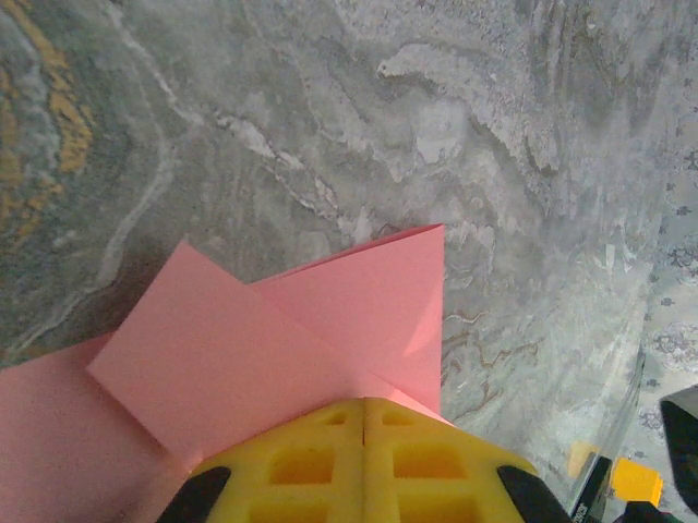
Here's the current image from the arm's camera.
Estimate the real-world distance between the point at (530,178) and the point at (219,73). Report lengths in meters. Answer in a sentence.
That's roughly 0.126 meters.
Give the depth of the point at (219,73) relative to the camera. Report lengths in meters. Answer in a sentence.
The depth is 0.061 meters.
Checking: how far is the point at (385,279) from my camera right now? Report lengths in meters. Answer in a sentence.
It's about 0.096 meters away.
